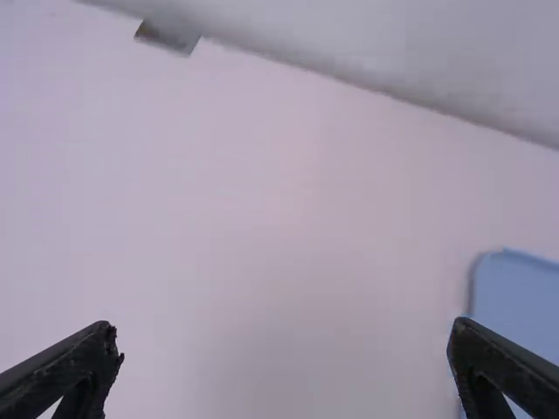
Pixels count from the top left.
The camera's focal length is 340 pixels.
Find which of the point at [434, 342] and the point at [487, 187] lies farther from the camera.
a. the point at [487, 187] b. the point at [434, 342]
a.
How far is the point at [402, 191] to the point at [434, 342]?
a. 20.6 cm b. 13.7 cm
b.
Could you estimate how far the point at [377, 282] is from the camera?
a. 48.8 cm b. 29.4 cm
b.
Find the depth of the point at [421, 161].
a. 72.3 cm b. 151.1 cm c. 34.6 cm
c.
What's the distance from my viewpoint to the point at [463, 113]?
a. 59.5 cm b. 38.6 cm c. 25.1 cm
b.
